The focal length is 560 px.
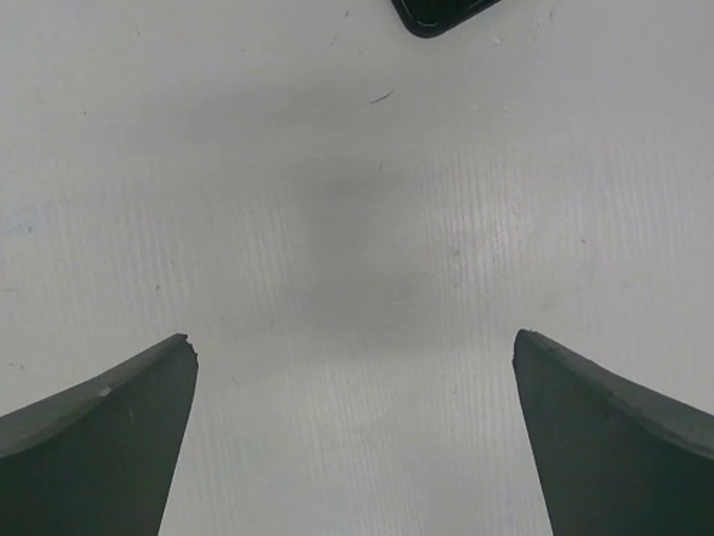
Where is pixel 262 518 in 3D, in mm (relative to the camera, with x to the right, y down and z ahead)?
(-56, 148, 326)

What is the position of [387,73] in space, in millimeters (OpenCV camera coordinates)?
(16, -102, 294)

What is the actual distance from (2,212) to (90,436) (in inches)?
10.58

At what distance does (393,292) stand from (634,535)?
227mm

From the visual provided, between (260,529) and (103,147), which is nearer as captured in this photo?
(103,147)

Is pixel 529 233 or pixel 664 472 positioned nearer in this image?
pixel 664 472

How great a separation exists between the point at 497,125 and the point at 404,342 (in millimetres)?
128

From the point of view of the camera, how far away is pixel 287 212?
304 mm

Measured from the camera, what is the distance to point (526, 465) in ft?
1.048

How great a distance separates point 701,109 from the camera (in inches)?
11.57

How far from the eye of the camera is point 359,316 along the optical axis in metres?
0.310

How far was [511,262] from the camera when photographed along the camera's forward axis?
0.305 meters

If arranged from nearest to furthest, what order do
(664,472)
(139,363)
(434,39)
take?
(664,472), (139,363), (434,39)

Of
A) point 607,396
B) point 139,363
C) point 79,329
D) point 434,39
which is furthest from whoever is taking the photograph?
point 79,329

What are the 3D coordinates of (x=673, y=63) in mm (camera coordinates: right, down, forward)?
(166, -107, 291)

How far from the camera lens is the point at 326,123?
0.977 feet

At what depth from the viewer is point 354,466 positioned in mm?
321

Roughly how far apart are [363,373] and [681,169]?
0.205 metres

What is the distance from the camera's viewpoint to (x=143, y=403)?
11.5 centimetres

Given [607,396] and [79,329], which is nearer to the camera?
[607,396]

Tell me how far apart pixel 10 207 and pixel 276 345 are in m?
0.165

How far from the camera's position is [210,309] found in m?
0.311

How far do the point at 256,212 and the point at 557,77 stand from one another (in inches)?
6.89
